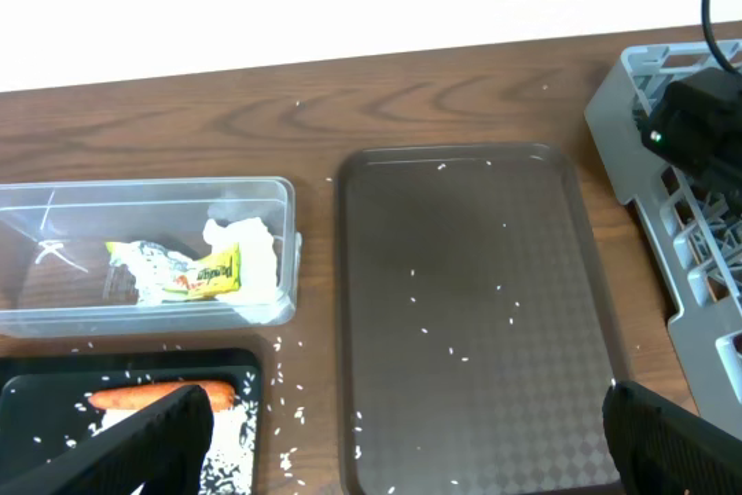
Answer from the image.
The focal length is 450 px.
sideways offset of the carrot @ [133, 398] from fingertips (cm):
left: 26
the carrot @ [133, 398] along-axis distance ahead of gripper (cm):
24
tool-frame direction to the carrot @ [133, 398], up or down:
down
